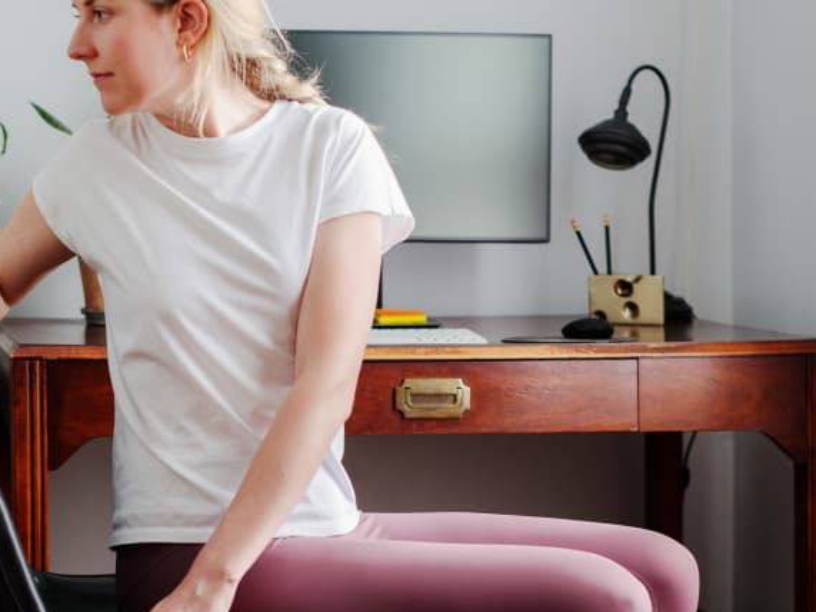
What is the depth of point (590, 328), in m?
2.404
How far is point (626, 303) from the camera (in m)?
2.674
